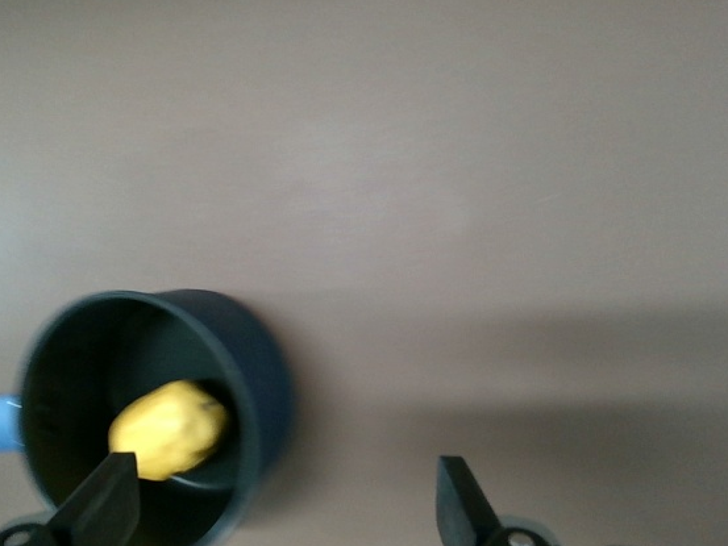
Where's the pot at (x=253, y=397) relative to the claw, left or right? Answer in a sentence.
It's left for the pot at (x=253, y=397).
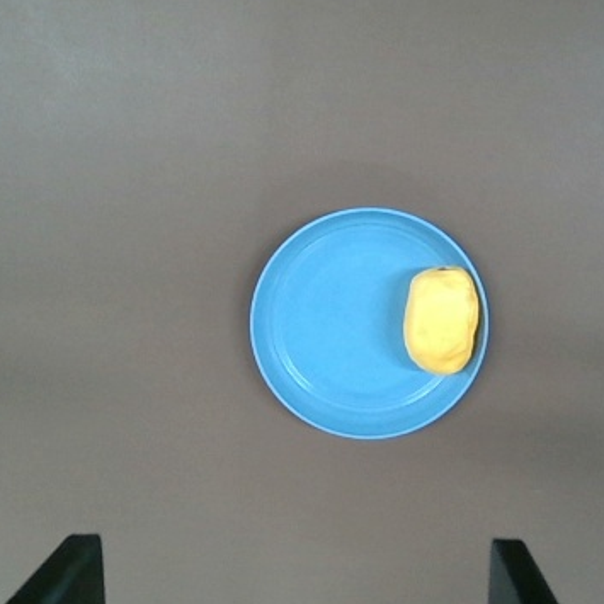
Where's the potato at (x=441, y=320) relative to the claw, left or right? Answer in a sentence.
It's right for the potato at (x=441, y=320).
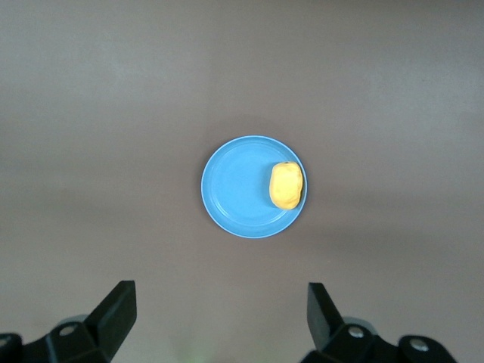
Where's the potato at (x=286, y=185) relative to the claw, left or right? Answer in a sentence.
It's right for the potato at (x=286, y=185).
